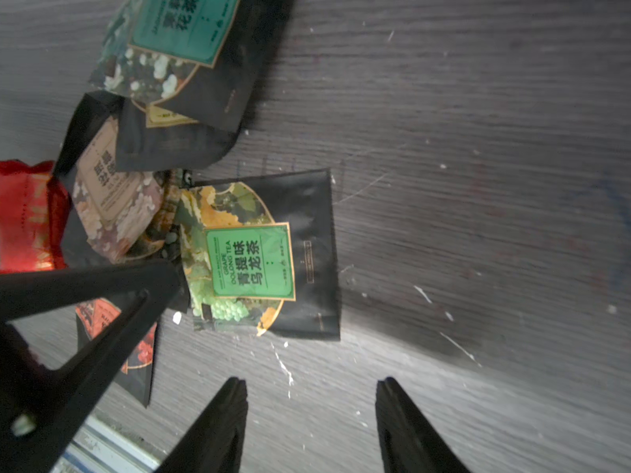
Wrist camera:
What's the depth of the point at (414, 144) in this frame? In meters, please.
Close to 0.104 m.
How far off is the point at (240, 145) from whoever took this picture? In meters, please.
About 0.132 m from the camera.
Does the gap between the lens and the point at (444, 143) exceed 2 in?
yes
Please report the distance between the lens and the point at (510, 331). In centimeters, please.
About 10.3 cm from the camera.
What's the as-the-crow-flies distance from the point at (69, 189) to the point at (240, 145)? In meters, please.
Looks like 0.115 m.
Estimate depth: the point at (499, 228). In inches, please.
About 3.9 in.
